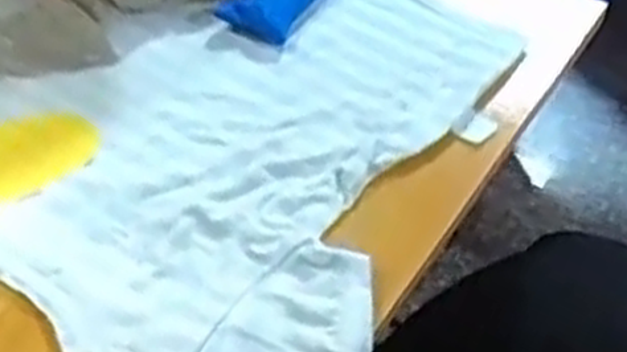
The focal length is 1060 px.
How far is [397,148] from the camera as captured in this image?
579 mm

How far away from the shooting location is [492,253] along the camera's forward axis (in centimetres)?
117.2

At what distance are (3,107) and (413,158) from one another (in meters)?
0.232

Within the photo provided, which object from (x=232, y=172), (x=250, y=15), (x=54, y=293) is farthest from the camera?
(x=250, y=15)

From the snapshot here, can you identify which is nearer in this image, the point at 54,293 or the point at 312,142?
the point at 54,293

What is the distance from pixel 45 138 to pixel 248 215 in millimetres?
126

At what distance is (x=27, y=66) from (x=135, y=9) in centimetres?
7.7

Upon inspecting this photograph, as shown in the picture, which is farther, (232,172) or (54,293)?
(232,172)

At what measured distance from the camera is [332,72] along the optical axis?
0.628 metres

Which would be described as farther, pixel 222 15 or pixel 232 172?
pixel 222 15

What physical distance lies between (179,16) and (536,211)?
65.3 centimetres

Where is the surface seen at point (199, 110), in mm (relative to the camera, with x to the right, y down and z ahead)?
(-65, -37, 607)

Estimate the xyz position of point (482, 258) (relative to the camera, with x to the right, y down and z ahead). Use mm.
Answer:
(185, 91, 1177)

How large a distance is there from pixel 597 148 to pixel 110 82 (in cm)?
77.4

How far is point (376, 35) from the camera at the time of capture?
649 mm

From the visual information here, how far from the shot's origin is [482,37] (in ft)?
2.121

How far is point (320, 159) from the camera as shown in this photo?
57.6 centimetres

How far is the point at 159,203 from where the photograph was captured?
55.5cm

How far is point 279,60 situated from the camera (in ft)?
2.076

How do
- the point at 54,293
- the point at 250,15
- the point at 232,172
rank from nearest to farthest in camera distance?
the point at 54,293 < the point at 232,172 < the point at 250,15

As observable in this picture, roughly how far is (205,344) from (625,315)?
0.249m

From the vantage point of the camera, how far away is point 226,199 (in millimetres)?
557

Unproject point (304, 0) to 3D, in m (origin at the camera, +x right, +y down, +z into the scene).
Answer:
(-0.006, -0.107, 0.654)
